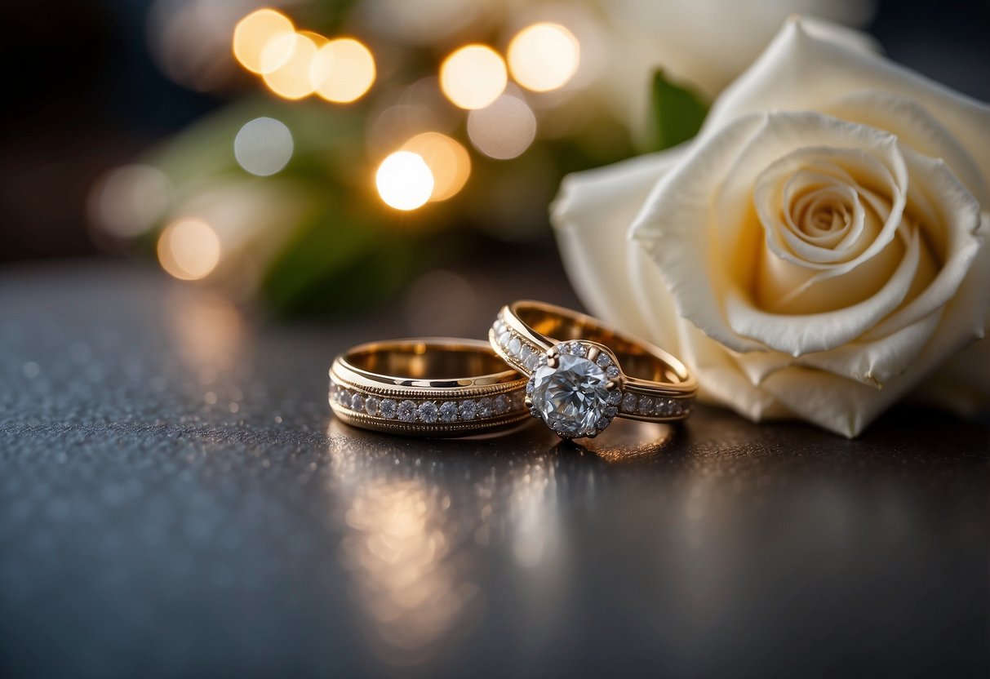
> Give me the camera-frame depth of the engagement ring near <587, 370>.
136 mm
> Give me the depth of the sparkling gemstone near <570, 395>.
135 mm
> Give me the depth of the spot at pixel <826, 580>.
110 mm
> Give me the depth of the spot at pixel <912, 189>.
131 mm
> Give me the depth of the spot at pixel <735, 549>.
114 mm
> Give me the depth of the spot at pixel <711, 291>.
134 mm
